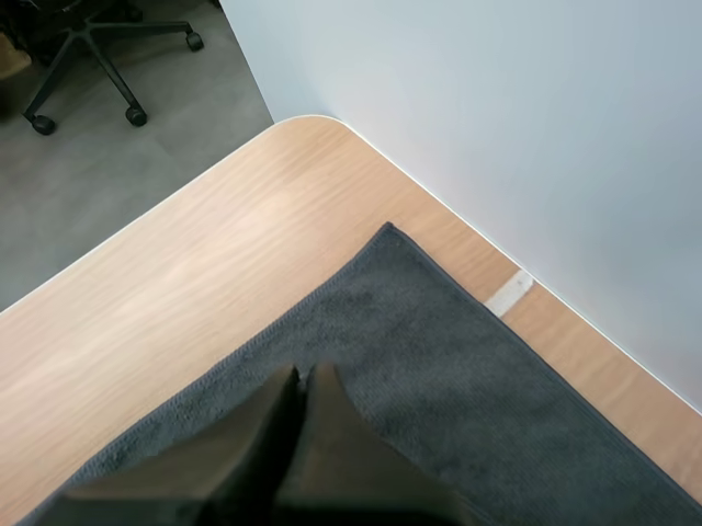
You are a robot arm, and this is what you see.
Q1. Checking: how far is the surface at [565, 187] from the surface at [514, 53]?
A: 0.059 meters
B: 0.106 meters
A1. A

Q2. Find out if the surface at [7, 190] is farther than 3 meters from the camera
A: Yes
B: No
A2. B

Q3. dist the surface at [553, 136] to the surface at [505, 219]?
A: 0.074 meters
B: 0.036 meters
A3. A

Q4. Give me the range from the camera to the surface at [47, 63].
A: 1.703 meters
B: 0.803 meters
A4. A

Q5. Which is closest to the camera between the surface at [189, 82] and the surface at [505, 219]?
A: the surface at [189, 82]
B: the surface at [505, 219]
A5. B

